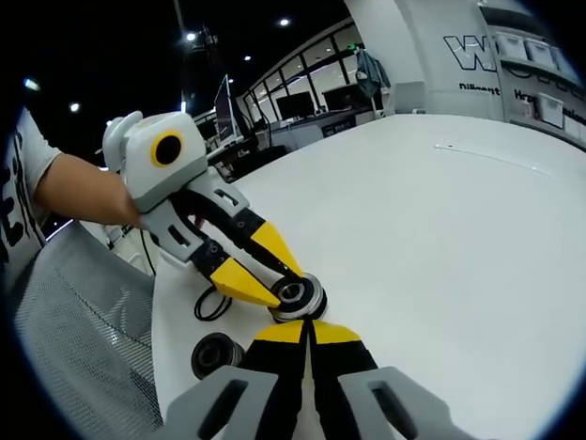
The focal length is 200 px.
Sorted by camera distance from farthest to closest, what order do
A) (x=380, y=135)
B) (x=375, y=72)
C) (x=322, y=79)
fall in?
(x=322, y=79) > (x=375, y=72) > (x=380, y=135)

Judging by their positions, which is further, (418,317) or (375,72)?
(375,72)

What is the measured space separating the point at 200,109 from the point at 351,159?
5.272 m

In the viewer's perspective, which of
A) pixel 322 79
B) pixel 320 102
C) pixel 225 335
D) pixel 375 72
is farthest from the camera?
pixel 320 102

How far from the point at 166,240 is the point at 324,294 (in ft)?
0.390

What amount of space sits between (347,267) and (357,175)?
0.206 meters

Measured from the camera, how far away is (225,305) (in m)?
0.169

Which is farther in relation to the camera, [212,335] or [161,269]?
[161,269]

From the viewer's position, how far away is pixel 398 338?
0.091 m

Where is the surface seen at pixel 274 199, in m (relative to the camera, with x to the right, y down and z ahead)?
(-0.032, -0.035, 0.347)

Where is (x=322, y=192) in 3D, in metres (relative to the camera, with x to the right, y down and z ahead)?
(0.046, -0.043, 0.305)

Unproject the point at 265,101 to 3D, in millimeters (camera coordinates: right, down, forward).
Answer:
(-737, -3055, 4431)

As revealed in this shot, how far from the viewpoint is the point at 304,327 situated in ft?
0.320

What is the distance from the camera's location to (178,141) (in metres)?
0.102

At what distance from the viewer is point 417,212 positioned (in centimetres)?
18.1

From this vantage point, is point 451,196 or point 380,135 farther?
point 380,135

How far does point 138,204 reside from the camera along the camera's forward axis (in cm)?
10.2

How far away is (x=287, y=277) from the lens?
5.69 inches

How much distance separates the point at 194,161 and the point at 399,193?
228 millimetres

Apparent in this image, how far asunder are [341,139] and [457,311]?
0.633 m

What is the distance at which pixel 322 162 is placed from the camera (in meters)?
0.450

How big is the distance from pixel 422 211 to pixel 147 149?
0.242 metres

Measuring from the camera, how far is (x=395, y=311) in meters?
0.108
